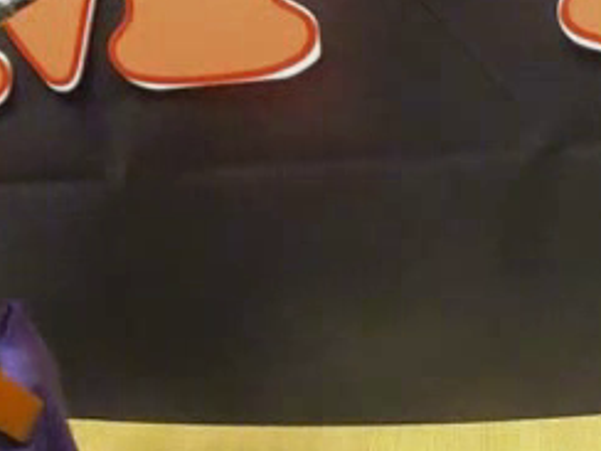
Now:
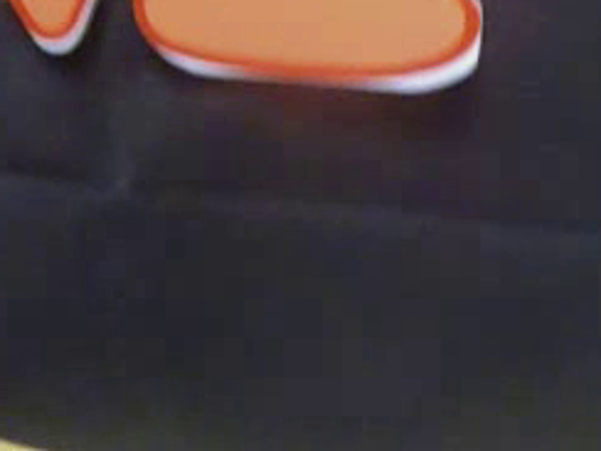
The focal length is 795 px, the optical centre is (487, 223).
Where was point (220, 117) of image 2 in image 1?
[175, 117]
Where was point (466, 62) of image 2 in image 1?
[314, 55]
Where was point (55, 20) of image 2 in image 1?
[61, 72]
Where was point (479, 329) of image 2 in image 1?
[378, 243]
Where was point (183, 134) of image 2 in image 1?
[153, 133]
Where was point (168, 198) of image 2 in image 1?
[152, 179]
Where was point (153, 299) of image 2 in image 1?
[154, 259]
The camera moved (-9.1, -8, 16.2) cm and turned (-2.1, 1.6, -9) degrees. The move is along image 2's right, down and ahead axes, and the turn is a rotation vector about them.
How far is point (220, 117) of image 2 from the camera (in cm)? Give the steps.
Match in image 1: (175, 117)
Lens distortion: too large to triangulate
Depth ≈ 33.6 cm
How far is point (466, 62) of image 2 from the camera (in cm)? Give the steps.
Match in image 1: (314, 55)
Lens distortion: too large to triangulate
Depth ≈ 31.5 cm
